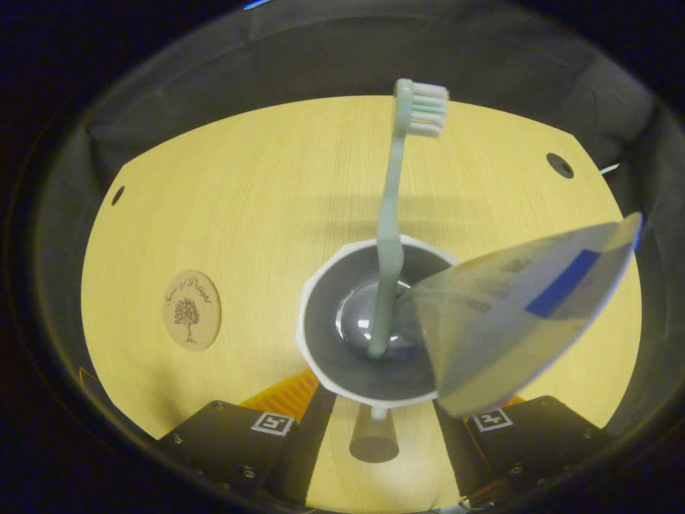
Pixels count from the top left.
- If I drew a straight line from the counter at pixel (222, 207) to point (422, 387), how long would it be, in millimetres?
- About 264 mm, straight-line.
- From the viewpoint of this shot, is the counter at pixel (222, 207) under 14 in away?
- Yes.
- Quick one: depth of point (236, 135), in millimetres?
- 287 mm, roughly.
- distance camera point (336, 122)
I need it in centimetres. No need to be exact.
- It's about 26 cm away.
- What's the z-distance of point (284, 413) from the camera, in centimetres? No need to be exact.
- Maybe 8 cm.
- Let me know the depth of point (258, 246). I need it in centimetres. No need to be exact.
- 21 cm, roughly.
